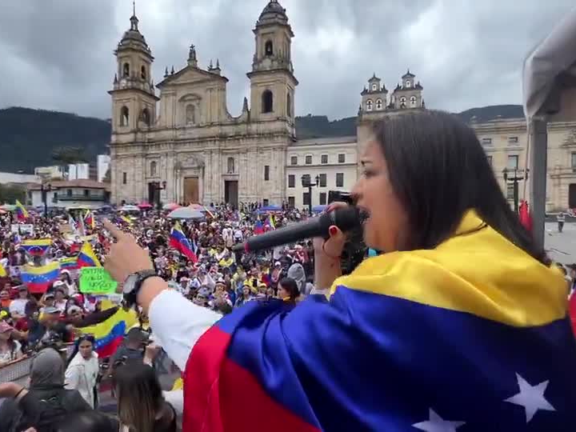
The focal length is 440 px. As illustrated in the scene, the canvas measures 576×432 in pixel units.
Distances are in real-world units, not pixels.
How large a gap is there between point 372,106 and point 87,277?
51.9 metres

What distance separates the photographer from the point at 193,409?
2.82 feet

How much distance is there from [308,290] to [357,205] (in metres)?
4.65

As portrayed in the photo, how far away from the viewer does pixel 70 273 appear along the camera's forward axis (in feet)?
30.9

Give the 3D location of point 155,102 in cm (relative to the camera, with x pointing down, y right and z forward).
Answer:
(-1534, -1781, 5962)

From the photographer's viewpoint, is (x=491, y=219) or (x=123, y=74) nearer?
(x=491, y=219)

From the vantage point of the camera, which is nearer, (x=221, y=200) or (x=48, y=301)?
(x=48, y=301)

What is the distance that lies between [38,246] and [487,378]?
44.5ft

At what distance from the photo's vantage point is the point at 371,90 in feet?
178

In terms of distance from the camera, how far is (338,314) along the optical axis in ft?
2.68

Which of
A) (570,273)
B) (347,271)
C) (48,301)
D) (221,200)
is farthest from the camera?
(221,200)

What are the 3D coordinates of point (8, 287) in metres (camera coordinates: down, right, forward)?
(1.31, -5.12, 8.09)

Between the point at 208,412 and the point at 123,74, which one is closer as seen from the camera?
the point at 208,412

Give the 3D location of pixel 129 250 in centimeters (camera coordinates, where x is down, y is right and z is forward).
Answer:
(9, -44, 122)

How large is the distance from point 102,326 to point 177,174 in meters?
49.0

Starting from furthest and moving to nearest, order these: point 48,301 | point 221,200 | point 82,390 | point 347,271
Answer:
point 221,200
point 48,301
point 82,390
point 347,271

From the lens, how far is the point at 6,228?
68.7 feet

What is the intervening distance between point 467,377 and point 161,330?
0.65 metres

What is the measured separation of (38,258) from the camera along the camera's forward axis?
11617 mm

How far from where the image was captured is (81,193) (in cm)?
5886

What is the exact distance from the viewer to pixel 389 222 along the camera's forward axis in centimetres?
105

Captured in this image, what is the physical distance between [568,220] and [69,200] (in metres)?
53.9

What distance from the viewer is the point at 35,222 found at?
23.4m
